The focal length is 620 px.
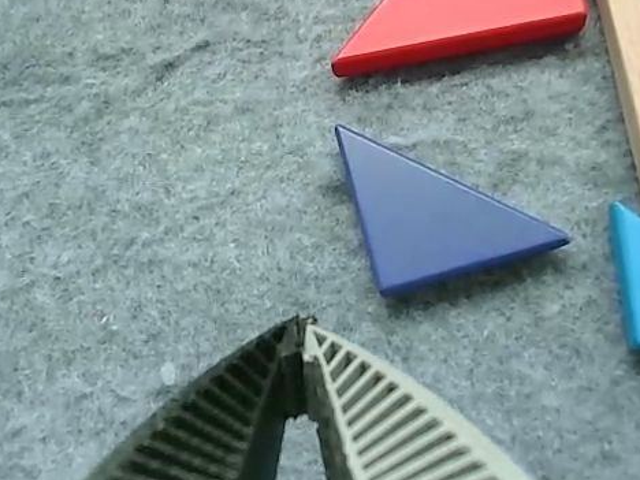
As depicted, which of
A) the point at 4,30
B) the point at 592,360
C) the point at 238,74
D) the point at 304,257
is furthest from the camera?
the point at 4,30

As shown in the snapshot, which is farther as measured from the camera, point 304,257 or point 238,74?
point 238,74

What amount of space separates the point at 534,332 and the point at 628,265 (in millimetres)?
26

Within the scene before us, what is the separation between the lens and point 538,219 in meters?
0.14

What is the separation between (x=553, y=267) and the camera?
149 mm

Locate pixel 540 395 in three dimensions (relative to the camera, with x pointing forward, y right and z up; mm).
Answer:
(142, 51, -36)

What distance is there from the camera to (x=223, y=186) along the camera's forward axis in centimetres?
17.7

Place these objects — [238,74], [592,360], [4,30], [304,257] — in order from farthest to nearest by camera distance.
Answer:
[4,30], [238,74], [304,257], [592,360]

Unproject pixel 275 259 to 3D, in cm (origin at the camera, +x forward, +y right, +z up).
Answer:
(16.7, -1.2, -0.5)

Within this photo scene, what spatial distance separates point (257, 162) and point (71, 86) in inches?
2.78

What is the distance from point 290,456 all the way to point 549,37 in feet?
0.42

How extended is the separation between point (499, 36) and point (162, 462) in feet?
0.44

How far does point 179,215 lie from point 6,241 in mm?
57

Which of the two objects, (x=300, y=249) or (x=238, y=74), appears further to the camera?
(x=238, y=74)

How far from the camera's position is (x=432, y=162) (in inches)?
6.45

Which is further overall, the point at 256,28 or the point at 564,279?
the point at 256,28

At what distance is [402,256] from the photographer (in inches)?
5.86

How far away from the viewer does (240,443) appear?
0.308 feet

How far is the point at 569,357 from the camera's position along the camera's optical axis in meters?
0.14

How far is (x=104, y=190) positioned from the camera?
18.6 centimetres

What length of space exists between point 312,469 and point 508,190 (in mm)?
85

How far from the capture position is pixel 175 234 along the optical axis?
17.6 cm

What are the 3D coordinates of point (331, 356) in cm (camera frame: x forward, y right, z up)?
(12.0, 0.2, -2.3)
